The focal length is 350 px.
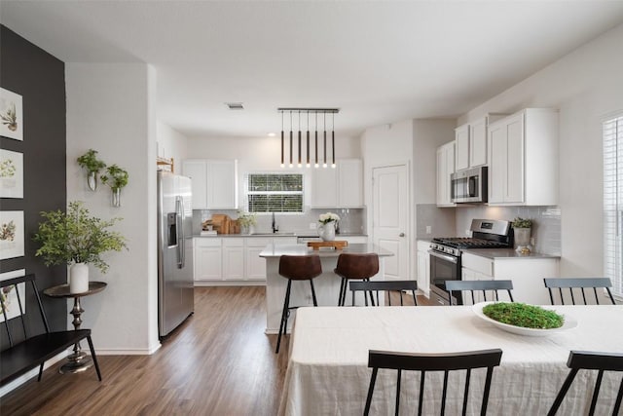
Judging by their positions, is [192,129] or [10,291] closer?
[10,291]

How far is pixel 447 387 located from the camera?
4.63 feet

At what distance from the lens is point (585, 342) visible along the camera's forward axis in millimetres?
1608

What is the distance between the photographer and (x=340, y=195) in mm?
6496

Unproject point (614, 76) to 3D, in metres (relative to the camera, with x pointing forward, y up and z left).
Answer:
(2.76, 1.02, -2.36)

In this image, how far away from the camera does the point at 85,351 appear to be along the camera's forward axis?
11.0ft

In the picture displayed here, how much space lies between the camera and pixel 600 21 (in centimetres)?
265

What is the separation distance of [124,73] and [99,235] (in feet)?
5.06

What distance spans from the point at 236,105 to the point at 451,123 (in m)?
3.28

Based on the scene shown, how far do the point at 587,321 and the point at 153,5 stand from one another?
3.26 m

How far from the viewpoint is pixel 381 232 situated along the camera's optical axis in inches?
234

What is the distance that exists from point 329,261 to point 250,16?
248cm

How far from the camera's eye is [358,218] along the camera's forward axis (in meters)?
6.78

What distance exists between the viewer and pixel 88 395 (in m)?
2.64

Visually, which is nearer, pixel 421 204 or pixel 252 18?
pixel 252 18

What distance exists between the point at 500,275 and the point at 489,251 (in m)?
0.47

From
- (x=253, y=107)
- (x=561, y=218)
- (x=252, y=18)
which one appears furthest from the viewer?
(x=253, y=107)

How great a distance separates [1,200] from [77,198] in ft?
2.42

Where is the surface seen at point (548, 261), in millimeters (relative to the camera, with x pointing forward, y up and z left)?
(3367, -509, -2252)

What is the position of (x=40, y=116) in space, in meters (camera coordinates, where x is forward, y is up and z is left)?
(3.04, 0.79, 2.33)

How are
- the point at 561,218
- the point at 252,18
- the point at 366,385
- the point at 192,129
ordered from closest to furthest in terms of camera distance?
1. the point at 366,385
2. the point at 252,18
3. the point at 561,218
4. the point at 192,129

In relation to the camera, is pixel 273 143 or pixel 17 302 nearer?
pixel 17 302

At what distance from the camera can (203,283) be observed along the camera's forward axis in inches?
246
